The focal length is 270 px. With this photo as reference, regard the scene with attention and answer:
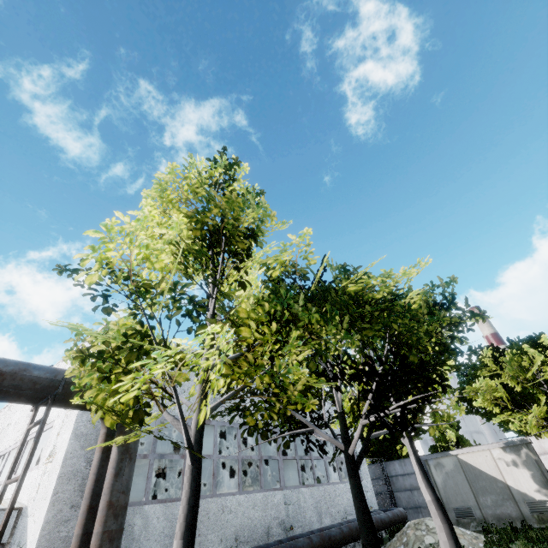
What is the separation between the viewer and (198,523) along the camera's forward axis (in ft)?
29.6

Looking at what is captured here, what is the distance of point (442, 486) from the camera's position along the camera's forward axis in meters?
15.6

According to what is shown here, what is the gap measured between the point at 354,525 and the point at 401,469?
1113 cm

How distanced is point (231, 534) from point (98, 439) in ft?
20.3

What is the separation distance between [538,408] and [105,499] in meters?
17.7

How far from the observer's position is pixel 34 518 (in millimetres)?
6871

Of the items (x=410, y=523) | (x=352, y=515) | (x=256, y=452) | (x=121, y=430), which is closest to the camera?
(x=121, y=430)

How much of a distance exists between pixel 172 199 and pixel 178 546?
20.5ft

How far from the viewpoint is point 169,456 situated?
9.38m

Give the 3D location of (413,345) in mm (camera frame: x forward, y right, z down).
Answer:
(6824, 3487, 1781)

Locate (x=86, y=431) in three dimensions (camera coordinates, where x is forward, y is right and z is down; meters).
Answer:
(7.95, -5.45, 4.56)

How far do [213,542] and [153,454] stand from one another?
357 cm

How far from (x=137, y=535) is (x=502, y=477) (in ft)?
57.0

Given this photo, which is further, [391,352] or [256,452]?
[256,452]

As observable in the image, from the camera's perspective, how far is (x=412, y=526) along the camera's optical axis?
496 inches

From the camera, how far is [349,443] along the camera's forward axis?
700 centimetres

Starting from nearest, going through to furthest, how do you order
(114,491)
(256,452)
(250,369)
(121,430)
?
(250,369) < (114,491) < (121,430) < (256,452)

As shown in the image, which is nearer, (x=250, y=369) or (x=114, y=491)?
(x=250, y=369)

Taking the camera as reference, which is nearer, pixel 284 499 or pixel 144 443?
pixel 284 499

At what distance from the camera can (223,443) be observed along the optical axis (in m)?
26.0

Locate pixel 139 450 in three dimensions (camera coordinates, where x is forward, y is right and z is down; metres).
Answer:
(24.48, -11.97, 15.80)

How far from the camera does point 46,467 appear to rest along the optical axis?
777 cm

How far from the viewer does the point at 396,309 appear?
20.7 feet
